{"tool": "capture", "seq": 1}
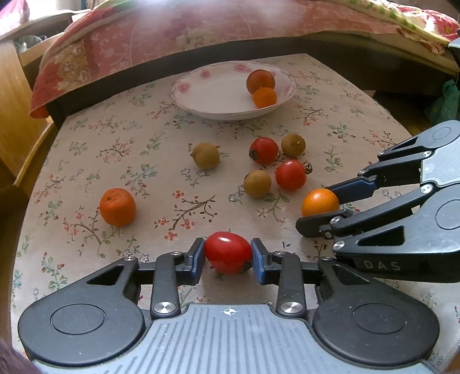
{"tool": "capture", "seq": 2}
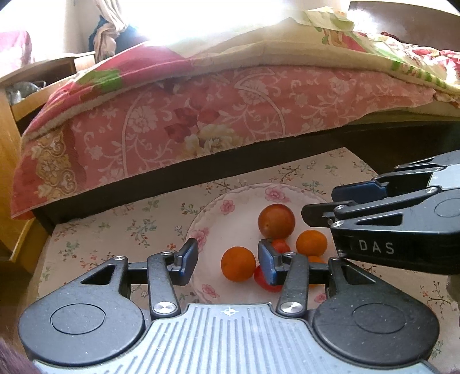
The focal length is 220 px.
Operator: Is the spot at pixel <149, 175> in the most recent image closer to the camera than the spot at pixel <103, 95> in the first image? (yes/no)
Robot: yes
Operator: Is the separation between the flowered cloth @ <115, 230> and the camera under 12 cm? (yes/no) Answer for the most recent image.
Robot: no
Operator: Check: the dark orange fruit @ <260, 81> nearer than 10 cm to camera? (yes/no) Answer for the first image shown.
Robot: no
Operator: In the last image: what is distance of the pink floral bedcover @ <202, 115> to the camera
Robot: 28.7 cm
